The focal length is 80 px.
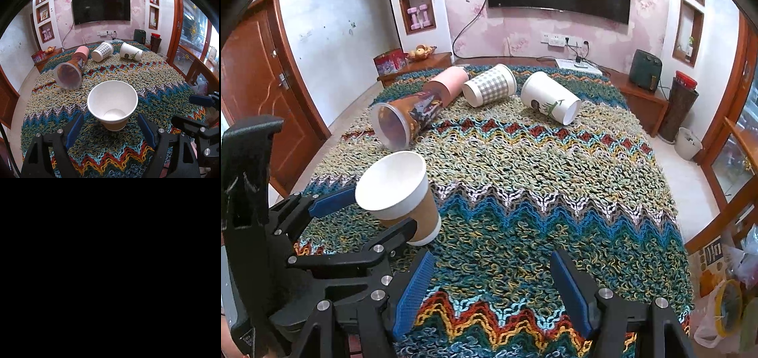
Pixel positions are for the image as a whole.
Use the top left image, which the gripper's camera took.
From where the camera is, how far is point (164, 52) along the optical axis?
1.570 metres

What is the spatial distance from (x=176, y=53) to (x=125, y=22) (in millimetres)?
1339

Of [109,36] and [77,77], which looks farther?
[109,36]

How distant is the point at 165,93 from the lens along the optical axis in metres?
0.221

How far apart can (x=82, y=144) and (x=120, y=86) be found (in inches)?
5.51

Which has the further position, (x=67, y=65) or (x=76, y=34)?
(x=76, y=34)

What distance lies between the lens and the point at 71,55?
0.428m

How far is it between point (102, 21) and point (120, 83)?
171.7 centimetres

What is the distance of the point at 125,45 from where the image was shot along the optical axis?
306 mm

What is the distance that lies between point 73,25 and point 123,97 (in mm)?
1731

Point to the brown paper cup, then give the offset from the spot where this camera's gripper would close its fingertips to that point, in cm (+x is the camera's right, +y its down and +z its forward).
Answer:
(112, 104), offset (0.6, -0.8, 4.8)

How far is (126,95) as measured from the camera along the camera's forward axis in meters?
0.145

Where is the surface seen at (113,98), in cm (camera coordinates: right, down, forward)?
(0.8, 1.4, 16.7)

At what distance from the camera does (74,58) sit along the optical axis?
0.253 m

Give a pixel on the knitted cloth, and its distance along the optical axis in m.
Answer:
(150, 76), 0.272 m

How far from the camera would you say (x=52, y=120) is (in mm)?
179

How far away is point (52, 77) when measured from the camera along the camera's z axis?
0.994ft

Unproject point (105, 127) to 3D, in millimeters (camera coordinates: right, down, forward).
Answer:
(-9, 77, 165)

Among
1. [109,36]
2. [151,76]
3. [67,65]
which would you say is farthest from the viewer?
[109,36]
